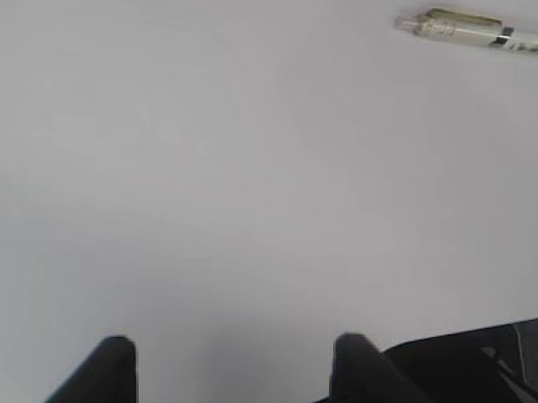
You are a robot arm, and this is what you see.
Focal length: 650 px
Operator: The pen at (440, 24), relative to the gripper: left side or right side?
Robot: right
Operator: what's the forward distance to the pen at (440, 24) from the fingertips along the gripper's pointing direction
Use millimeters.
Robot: roughly 261 millimeters
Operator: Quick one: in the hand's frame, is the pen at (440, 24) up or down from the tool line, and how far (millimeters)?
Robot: up 41 millimeters
